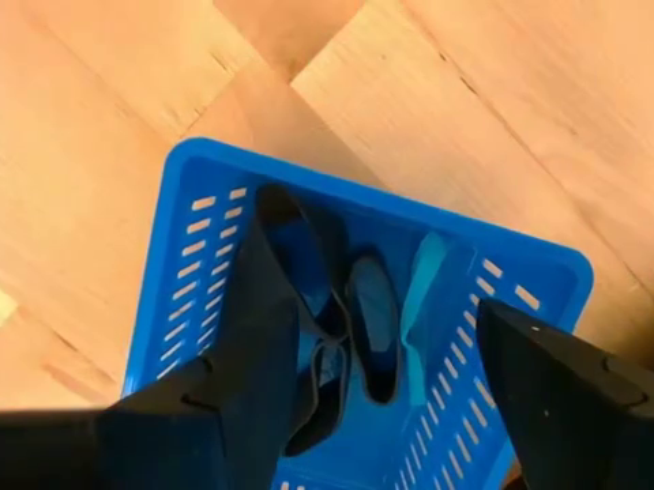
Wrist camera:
The z-distance from the camera to the blue bin @ (203, 259) is 14.3 cm.
The distance of the blue bin @ (203, 259) from point (286, 313) is about 5.9 cm.
The distance from the camera to point (286, 313) is 9.4 cm.
Point (131, 42) lies at roughly 15.9 cm from the camera.
Taking depth into account, point (484, 316) and point (455, 138) are 8.2 cm apart.
Of point (484, 316) and point (455, 138), the one with the larger depth is point (455, 138).
The distance between the lens and point (512, 340) is 8.6 cm.
